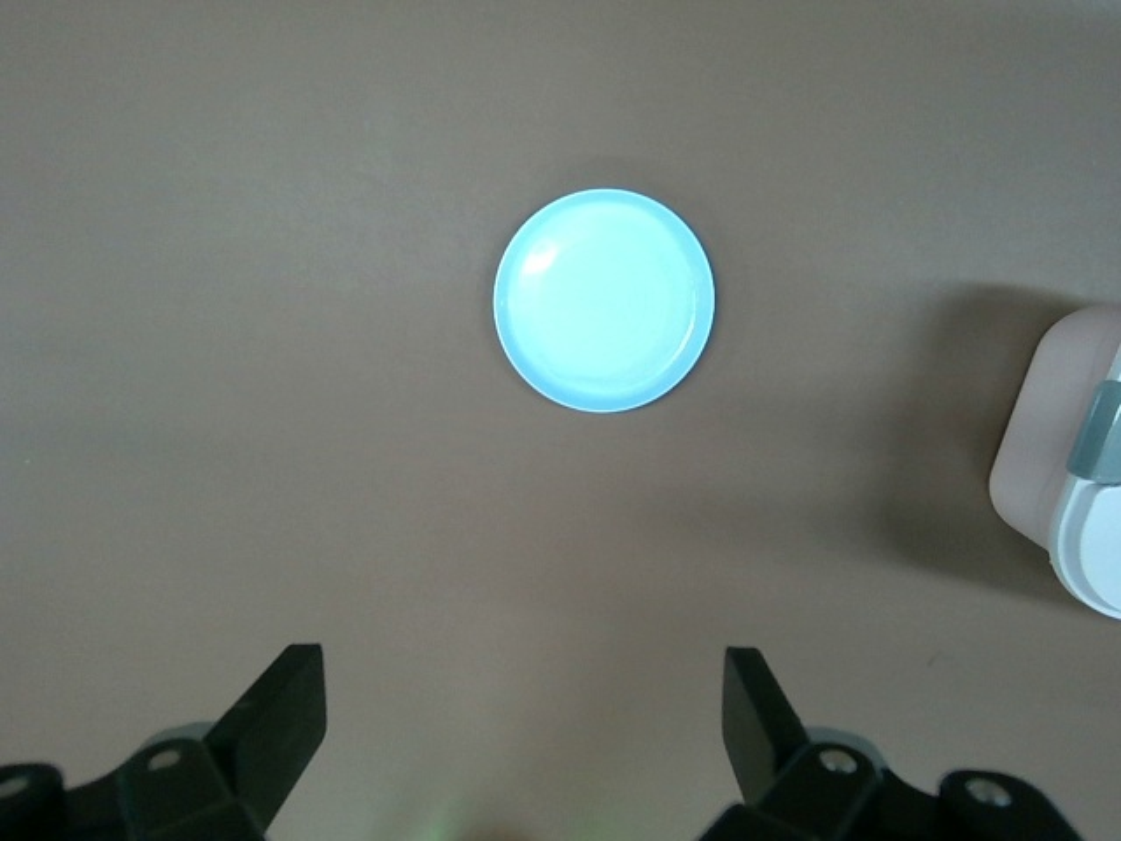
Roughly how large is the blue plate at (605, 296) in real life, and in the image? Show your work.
Physical size ≈ 18.5 cm
Edges: (604, 190), (604, 410)
Size in the image = 410 - 190 = 220 px
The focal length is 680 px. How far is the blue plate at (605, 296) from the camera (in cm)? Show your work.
Depth = focal length · physical size / size in the image = 680 · 18.5 / 220 = 57.2 cm
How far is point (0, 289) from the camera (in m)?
0.622
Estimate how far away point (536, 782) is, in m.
0.675
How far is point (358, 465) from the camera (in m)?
0.629
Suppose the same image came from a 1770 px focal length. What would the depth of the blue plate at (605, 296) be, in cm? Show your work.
Depth = focal length · physical size / size in the image = 1770 · 18.5 / 220 = 148.8 cm
